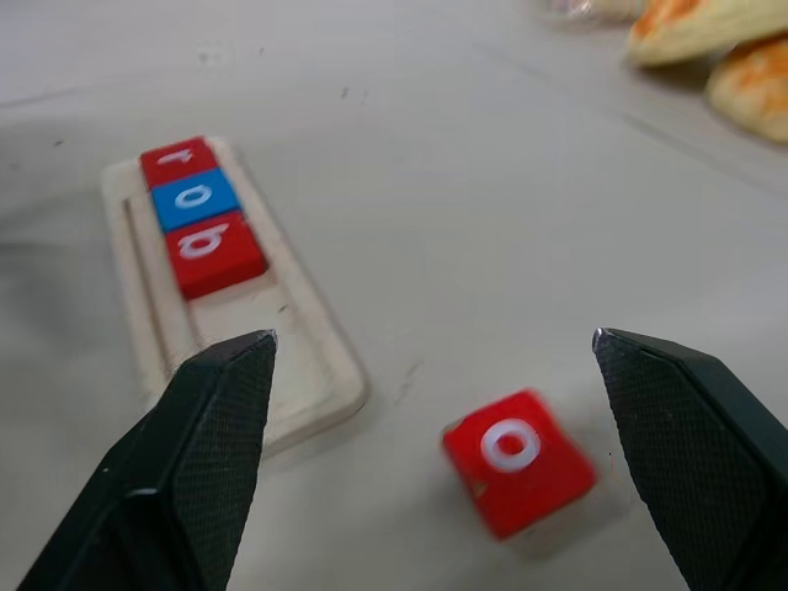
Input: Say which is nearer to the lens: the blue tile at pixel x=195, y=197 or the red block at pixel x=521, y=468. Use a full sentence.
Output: Of the blue tile at pixel x=195, y=197 and the red block at pixel x=521, y=468, the shallower in depth is the red block.
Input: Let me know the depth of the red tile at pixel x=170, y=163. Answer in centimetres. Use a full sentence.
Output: From where the picture was taken, the red tile at pixel x=170, y=163 is about 22.0 centimetres away.
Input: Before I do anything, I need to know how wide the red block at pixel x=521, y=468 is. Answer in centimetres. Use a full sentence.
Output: The physical width of the red block at pixel x=521, y=468 comes out to 2.9 centimetres.
